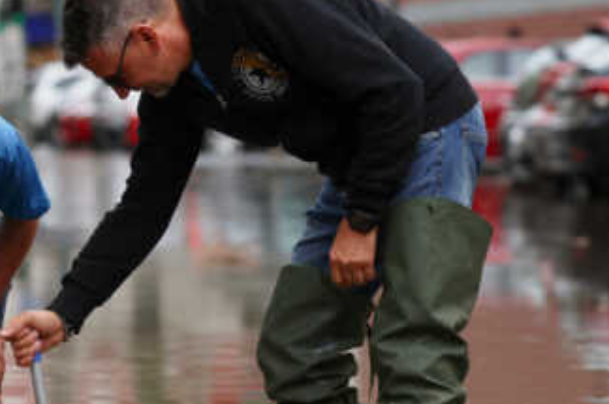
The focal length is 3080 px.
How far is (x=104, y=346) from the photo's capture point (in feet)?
43.6

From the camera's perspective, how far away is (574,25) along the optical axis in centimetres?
4942

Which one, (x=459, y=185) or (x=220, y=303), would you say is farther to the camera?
(x=220, y=303)

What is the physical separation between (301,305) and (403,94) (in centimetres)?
74

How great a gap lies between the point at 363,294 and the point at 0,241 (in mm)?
878

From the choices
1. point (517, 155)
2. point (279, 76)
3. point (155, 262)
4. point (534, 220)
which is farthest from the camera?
point (517, 155)

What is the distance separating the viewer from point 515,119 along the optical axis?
30.1 meters

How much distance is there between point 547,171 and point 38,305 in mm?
13158

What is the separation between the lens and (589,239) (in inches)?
848

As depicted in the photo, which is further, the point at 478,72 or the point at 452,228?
the point at 478,72

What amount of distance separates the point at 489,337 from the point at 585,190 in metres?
15.1

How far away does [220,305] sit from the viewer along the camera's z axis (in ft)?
51.7

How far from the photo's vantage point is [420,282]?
6.86 metres

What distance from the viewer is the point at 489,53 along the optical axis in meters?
33.2

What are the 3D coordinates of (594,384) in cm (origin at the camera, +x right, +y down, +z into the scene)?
(107, 67, 1135)

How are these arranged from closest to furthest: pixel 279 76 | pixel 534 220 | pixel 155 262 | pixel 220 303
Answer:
pixel 279 76 < pixel 220 303 < pixel 155 262 < pixel 534 220

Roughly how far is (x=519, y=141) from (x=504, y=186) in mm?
2743

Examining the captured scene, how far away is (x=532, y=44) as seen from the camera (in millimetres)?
33607

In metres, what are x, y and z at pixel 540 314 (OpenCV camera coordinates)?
(1.13, 0.54, 14.76)

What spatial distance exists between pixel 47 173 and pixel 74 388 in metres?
28.7

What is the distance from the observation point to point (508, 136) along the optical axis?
3057 cm

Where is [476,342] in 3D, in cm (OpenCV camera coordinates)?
(74, 60, 1321)

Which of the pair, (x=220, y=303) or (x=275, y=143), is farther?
(x=220, y=303)
